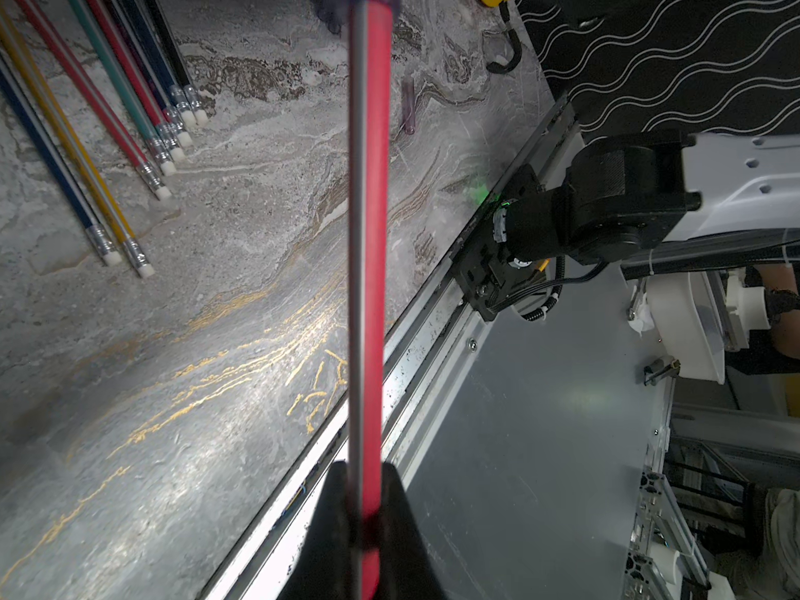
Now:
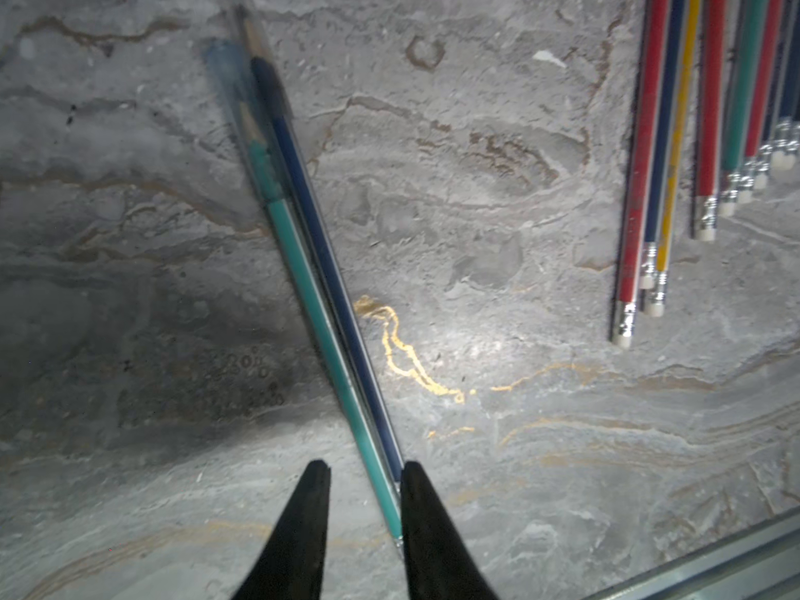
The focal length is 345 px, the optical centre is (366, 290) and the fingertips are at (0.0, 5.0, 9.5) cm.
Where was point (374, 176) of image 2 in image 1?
out of view
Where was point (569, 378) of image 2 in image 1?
[110, 363]
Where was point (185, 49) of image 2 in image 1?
out of view
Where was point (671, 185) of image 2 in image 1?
[86, 174]
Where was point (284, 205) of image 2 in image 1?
out of view
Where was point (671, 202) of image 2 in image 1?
[96, 186]
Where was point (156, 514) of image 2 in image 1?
out of view
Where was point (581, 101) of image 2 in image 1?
out of view
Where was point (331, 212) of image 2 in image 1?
out of view
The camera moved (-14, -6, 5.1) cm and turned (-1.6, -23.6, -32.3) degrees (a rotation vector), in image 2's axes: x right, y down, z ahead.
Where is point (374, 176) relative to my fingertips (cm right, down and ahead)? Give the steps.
Match in image 1: out of view, so can't triangulate
Depth: about 12.7 cm
Right of the camera: about 0.3 cm
Down from the camera: about -3.9 cm
From the fingertips = (right, down, depth) - fingertips = (0.3, -3.9, 12.7) - (0.0, 5.0, 9.5) = (0.3, -8.9, 3.2) cm
Between the fingers? no
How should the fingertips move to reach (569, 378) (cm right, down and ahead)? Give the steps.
Match in image 1: (110, 363)
Lens distortion: small
With the camera's turn undone = (110, 363) rotated by (1.6, 23.6, 32.3) degrees = (284, 255)
Shift in x = 284 - 569 = -285 px
Pixels from centre = 284 - 366 = -82 px
Depth = (focal length * move right - pixels from centre * move ahead) / shift = (345 * (-14) - (-82) * 5.1) / (-285) = (-4830 - (-418.2)) / (-285) = -4411.8 / (-285) = 15.5 cm
Right of the camera: about 9.1 cm
Down from the camera: about 3.7 cm
From the fingertips = (right, down, depth) - fingertips = (9.1, 3.7, 15.5) - (0.0, 5.0, 9.5) = (9.1, -1.3, 6.0) cm
Between the fingers? no
